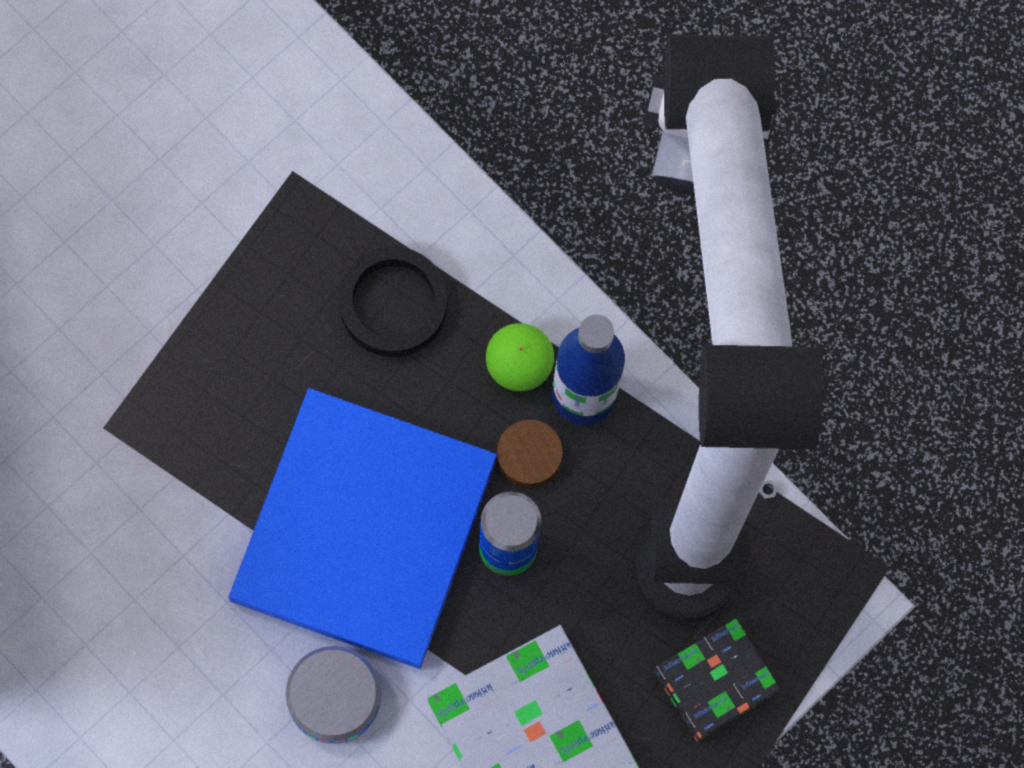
Question: Estimate the true distance between the bottle near column 588, row 372 and the can near column 333, row 694. I need it in cm. No need to be exact. Leave out the unit.
Answer: 37

Question: How far into the scene is the can near column 333, row 694, counting from the camera in cm? No need to be exact. Leave out the unit.
Answer: 257

Question: Does the bottle near column 588, row 372 sit beyond the 450 centimeters mark from the camera? (Y/N)
Answer: N

Question: Can you tell how far the spot at column 669, row 483 is from the camera in cm? No need to be exact. Leave out the unit.
Answer: 266

Question: What is the distance between the spot at column 374, row 431 and the cylinder near column 529, row 453, measured point to point in cm? No need to be exact. Leave out the unit.
Answer: 14

Question: Q: distance between the spot at column 643, row 571 and the spot at column 722, row 710 in cm? No need to be exact. Leave out the unit.
Answer: 14

Question: is the spot at column 643, row 571 closer than 100 centimeters to the camera
(Y/N)
Answer: N

Question: How far is the cylinder near column 529, row 453 from me, looking through this camera in cm? No need to be exact. Leave out the unit.
Answer: 264

